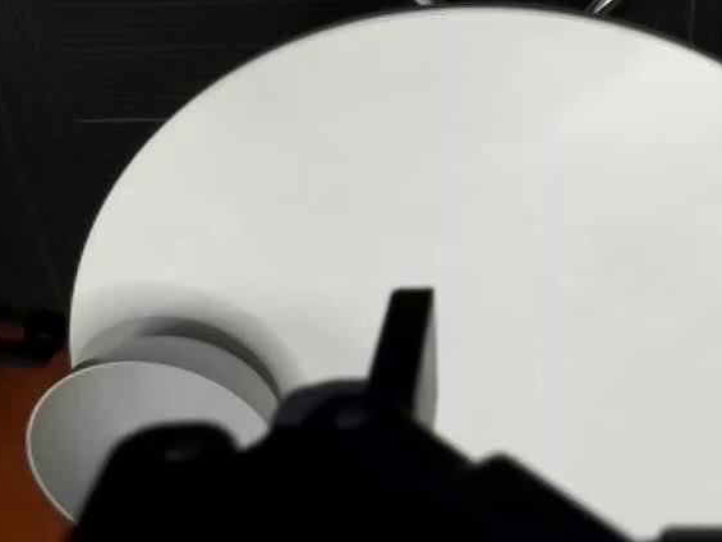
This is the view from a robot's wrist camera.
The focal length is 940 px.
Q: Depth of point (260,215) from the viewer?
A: 0.619 m.
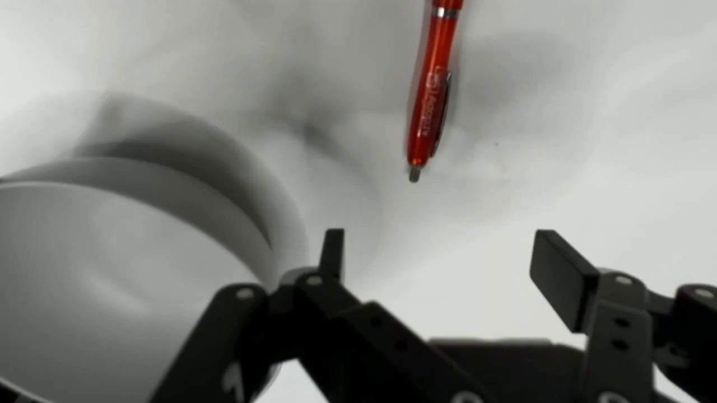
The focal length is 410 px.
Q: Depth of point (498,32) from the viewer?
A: 0.186 m.
